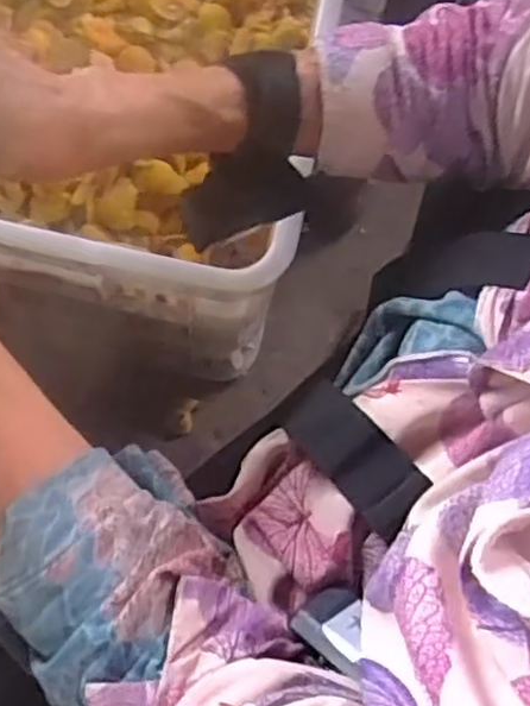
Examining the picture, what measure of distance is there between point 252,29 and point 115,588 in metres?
0.491

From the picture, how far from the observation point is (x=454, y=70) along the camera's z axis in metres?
0.371

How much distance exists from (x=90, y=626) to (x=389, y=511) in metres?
0.128

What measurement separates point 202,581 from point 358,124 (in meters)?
0.223

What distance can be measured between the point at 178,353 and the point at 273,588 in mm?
373

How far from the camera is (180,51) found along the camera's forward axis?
0.628 metres

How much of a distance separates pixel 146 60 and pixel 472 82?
334mm

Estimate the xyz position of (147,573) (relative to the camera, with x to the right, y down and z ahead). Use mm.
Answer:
(-47, 87, 317)

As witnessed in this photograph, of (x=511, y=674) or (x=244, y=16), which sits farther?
(x=244, y=16)

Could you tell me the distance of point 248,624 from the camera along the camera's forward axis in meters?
0.329

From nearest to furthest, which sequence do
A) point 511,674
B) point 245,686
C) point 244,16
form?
point 511,674 → point 245,686 → point 244,16

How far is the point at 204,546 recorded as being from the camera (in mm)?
348

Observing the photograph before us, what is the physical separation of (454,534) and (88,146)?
213 mm

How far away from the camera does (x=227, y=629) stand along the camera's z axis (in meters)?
0.320

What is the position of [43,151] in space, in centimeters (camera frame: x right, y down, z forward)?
(-9.7, -8.8, 32.4)

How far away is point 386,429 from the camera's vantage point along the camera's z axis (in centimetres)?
34.4

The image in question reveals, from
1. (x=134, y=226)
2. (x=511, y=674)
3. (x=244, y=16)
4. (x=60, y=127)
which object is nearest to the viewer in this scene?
(x=511, y=674)

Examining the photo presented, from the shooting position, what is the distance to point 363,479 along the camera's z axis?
0.340 m

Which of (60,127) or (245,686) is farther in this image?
(60,127)

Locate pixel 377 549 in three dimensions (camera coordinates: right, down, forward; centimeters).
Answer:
(4.5, 8.0, 33.6)

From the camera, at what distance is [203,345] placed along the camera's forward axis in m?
0.715

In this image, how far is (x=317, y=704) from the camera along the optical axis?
27.4 cm

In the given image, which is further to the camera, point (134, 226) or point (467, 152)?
point (134, 226)
